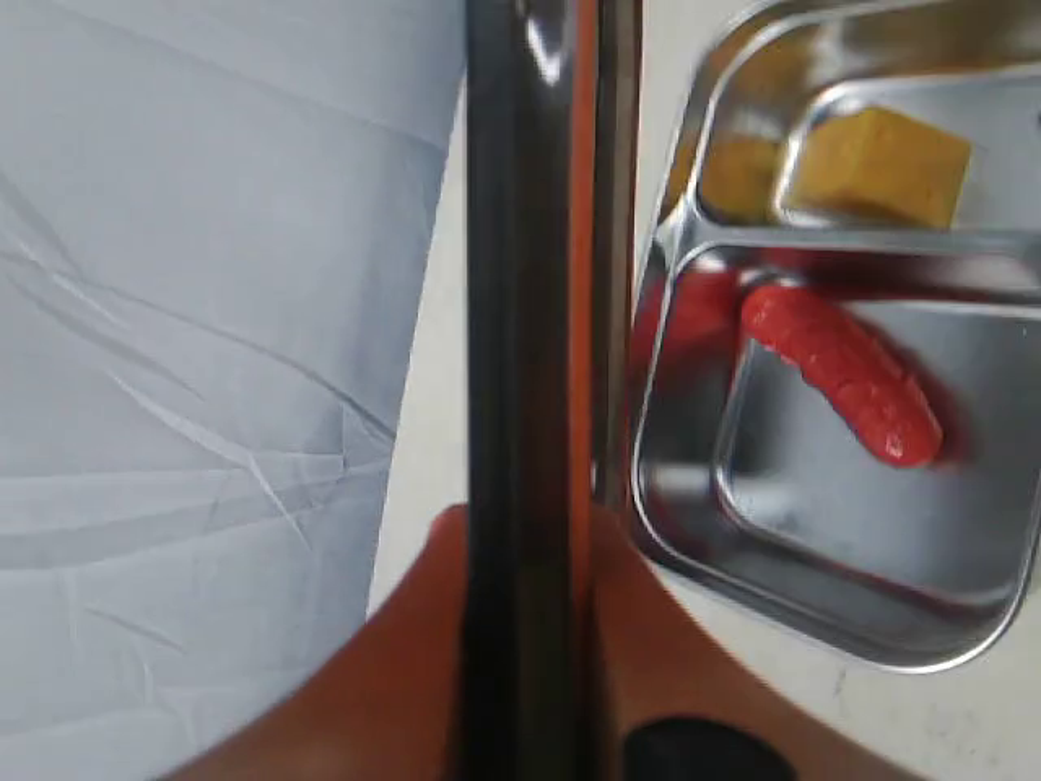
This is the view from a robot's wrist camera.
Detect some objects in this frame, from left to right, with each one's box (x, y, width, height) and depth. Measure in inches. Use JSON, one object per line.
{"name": "gray cloth", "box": [0, 0, 462, 781], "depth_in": 19.7}
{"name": "red sausage", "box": [629, 272, 109, 110], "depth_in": 12.9}
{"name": "metal divided tray", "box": [633, 0, 408, 672], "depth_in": 13.1}
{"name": "red sausage", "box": [742, 286, 201, 181], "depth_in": 10.7}
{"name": "yellow block", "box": [789, 107, 182, 122], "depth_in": 10.8}

